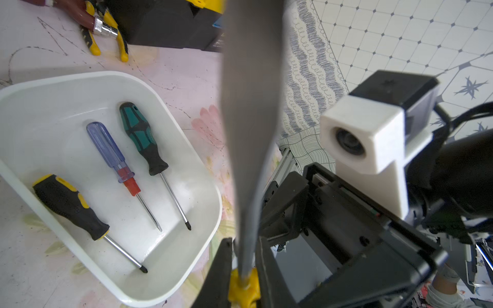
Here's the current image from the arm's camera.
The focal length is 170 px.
Would moving right or moving left take the gripper away from the white storage box at pixel 48,109? right
How do I get the yellow-handled screwdriver at pixel 57,194 to the location of the flat-blade screwdriver at pixel 98,133? Answer in camera directions: left/right, up/down, forward/back. right by 0.002 meters, up by 0.063 meters and forward by 0.048 meters
To land on the yellow-handled screwdriver at pixel 57,194, should the white storage box at pixel 48,109 move up or down on screen? down
